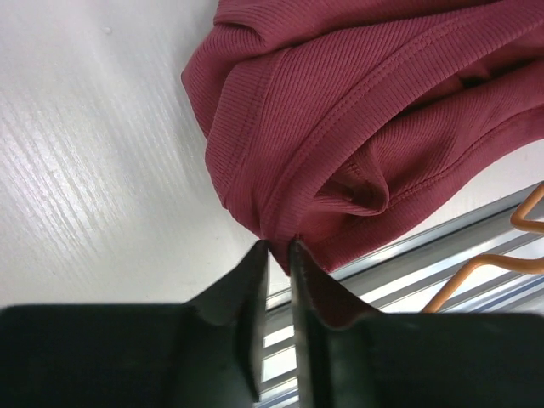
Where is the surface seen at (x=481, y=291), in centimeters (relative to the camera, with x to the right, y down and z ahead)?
(16.5, 7.0, 26.4)

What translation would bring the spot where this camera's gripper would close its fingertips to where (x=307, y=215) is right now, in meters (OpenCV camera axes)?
(0.014, -0.014, 0.007)

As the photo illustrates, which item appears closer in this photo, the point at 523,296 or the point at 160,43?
the point at 160,43

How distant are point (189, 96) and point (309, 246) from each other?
3.58 inches

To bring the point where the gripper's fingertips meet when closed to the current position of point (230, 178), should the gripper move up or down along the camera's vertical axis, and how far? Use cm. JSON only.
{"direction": "up", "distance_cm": 3.0}

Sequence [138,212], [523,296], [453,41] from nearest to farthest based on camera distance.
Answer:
1. [453,41]
2. [138,212]
3. [523,296]

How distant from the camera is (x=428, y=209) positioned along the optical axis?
16.4cm

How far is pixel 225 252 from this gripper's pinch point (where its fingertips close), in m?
0.057

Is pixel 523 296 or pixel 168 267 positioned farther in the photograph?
pixel 523 296

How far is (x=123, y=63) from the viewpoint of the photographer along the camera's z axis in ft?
0.491

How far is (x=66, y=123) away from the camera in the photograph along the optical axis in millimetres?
153

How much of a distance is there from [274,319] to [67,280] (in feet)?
0.414

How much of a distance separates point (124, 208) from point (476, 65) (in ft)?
0.621

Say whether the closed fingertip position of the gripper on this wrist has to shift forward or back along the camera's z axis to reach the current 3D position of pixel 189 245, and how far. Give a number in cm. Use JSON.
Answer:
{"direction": "forward", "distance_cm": 4.0}

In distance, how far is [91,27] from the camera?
0.466 feet

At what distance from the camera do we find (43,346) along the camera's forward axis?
32mm

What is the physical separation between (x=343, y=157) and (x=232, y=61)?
59 millimetres

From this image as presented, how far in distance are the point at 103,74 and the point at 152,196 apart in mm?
62

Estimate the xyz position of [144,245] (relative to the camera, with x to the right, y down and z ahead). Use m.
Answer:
(-0.073, 0.022, 0.182)

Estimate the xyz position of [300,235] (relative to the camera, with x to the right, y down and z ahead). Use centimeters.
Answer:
(1.2, 1.5, 16.0)

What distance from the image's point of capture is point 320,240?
0.551ft

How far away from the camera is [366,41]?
123 millimetres

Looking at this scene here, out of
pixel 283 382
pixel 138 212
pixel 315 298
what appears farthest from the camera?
pixel 283 382

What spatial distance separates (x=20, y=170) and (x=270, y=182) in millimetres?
119

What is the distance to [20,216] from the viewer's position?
0.530ft

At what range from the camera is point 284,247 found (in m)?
0.145

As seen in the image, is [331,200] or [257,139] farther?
[331,200]
